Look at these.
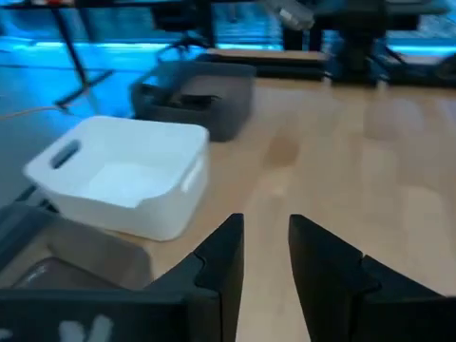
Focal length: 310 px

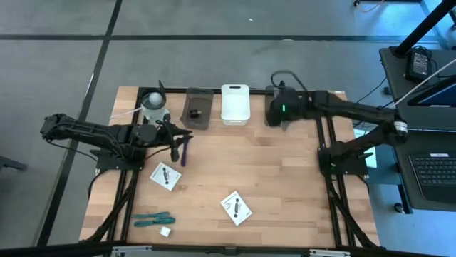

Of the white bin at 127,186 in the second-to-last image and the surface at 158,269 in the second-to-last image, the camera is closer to the surface at 158,269 in the second-to-last image.
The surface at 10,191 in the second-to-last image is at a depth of 181.6 cm.
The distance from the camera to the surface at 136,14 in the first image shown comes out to 345.9 cm.
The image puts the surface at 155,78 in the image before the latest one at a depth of 59.9 cm.
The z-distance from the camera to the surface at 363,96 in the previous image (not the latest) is 59.3 cm.
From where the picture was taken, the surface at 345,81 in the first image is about 64.1 cm away.
